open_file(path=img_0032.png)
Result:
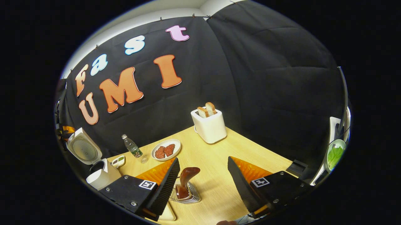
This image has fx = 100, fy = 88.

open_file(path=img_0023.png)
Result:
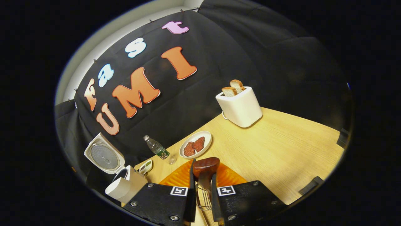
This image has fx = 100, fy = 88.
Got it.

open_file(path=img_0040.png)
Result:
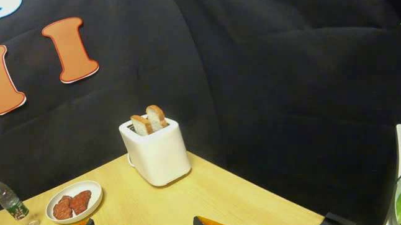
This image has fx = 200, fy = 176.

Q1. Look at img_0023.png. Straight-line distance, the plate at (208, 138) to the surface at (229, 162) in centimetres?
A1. approx. 20.6 cm

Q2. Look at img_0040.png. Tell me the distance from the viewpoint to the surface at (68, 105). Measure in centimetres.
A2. approx. 62.9 cm

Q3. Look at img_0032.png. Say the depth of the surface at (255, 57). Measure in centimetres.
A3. approx. 54.5 cm

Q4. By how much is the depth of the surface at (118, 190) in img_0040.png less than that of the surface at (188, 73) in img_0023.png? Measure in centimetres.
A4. 17.0 cm

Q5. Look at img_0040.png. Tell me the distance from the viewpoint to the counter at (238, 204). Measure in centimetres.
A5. approx. 36.1 cm

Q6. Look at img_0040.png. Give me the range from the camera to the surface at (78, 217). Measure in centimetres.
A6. approx. 35.5 cm

